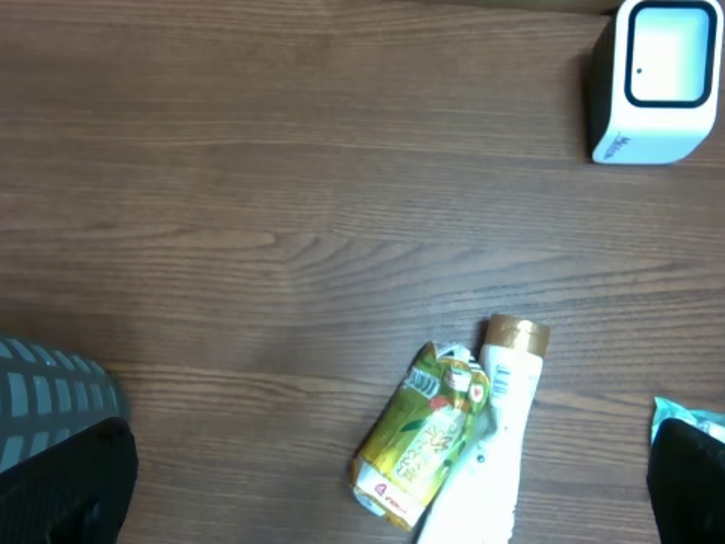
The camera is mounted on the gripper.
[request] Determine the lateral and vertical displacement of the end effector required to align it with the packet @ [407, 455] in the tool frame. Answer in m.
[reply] 0.016 m right, then 0.206 m down
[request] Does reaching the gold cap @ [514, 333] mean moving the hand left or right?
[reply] right
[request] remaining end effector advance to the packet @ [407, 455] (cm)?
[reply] about 19.4 cm
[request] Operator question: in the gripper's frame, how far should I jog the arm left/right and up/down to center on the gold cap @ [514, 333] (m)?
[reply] 0.099 m right, then 0.135 m down
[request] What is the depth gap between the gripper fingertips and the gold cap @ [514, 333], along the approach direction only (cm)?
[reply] about 24.8 cm
